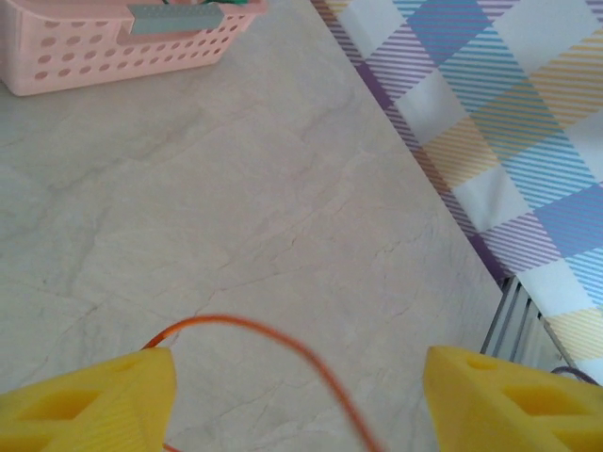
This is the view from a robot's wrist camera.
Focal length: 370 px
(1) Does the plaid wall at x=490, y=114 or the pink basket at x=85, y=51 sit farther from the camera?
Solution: That's the plaid wall.
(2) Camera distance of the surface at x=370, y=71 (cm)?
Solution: It's about 62.9 cm away.
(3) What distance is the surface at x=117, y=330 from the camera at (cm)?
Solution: 22.8 cm or so.
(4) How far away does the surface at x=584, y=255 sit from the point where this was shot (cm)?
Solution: Roughly 54.0 cm.
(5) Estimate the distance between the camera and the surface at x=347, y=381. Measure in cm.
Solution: About 31.7 cm from the camera.
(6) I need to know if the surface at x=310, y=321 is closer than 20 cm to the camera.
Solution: Nope.
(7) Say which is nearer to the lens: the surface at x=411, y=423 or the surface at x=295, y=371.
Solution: The surface at x=295, y=371, by the look of it.
